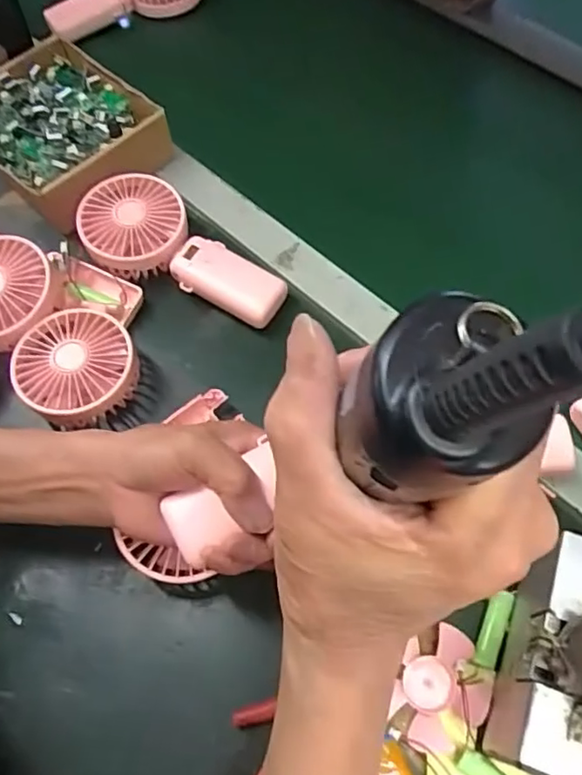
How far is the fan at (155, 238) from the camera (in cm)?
51.3
